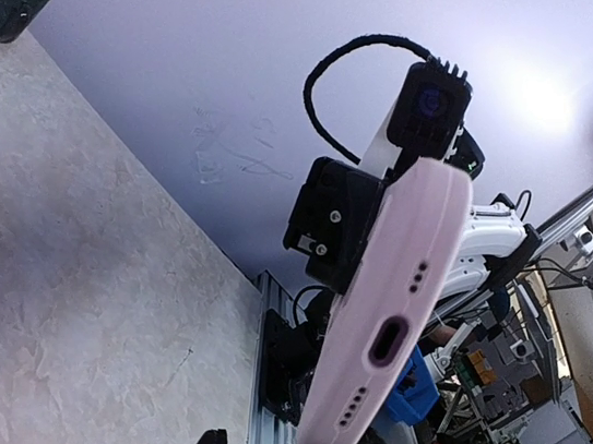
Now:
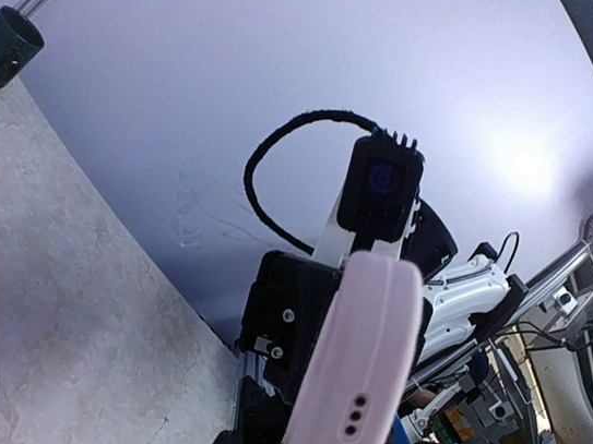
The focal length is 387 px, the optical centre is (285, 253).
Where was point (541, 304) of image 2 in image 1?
[562, 242]
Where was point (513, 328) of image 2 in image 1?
[534, 266]
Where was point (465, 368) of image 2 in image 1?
[486, 304]
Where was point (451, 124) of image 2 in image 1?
[469, 57]
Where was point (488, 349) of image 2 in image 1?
[509, 286]
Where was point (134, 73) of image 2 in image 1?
[145, 16]
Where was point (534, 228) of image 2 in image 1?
[555, 164]
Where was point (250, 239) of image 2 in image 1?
[270, 173]
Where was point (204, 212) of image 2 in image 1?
[223, 148]
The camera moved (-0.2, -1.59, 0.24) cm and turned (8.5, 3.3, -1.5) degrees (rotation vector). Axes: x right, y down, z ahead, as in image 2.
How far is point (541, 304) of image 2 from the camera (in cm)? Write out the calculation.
Match in image 1: (562, 242)
Lens distortion: too large to triangulate
Depth ~ 69.5 cm
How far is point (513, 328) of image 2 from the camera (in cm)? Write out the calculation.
Match in image 1: (534, 266)
Lens distortion: too large to triangulate
Depth ~ 70.2 cm
